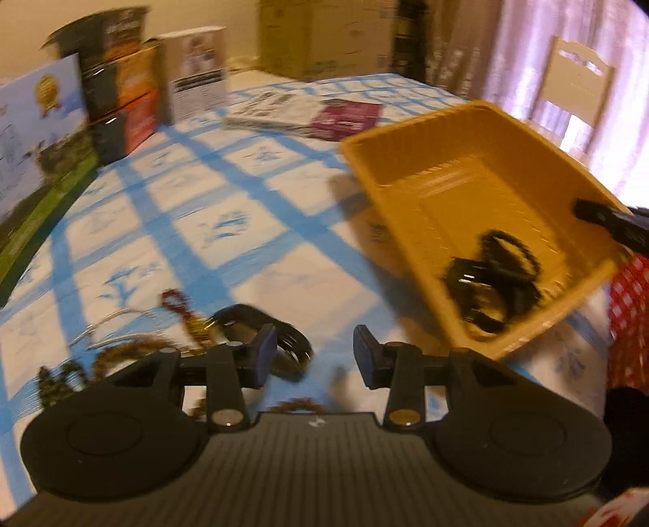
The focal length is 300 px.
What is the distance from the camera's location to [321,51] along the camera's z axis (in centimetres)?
71.7

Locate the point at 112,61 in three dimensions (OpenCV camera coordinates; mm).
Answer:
(-307, -295, 305)

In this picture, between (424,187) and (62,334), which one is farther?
(424,187)

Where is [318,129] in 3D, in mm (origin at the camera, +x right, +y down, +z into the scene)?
(4, -195, 436)

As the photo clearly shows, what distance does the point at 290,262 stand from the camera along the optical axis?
0.835 ft

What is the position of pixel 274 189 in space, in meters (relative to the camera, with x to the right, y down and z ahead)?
(-0.047, -0.077, 0.334)

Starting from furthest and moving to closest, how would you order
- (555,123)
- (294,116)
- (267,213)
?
(555,123) → (294,116) → (267,213)

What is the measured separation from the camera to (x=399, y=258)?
0.873 feet

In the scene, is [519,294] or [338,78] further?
[338,78]

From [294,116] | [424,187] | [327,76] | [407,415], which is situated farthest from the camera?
[327,76]

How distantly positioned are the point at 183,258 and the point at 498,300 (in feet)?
0.886

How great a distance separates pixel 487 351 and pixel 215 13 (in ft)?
4.238

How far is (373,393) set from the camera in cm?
17.6

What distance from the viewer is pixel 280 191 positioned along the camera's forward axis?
1.087 feet

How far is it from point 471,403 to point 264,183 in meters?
0.321

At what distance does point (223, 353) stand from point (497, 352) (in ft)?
0.464

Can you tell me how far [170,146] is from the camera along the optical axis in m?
0.420

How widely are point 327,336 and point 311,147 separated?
0.304 metres

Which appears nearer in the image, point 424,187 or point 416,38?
point 424,187

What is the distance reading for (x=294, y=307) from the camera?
22.3 centimetres

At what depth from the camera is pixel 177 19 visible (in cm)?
75.5

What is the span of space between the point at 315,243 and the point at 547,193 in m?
0.253

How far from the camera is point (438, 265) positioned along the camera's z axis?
0.257 m
